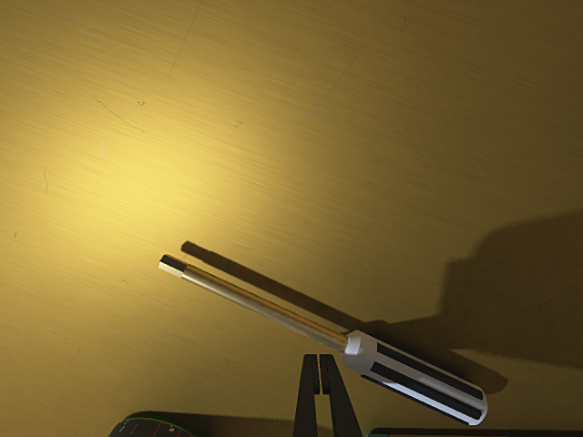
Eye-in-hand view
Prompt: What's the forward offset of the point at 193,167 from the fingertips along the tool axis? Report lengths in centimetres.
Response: The point at 193,167: 1.1 centimetres.

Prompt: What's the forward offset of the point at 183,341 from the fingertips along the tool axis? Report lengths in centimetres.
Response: The point at 183,341: 1.9 centimetres.

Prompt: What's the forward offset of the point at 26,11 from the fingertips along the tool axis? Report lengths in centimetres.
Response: The point at 26,11: 1.7 centimetres.

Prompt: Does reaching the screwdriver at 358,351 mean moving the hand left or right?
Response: Looks like right.

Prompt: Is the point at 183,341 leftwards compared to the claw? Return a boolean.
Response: True

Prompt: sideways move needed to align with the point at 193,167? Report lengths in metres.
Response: Best guess: 0.045 metres to the left.

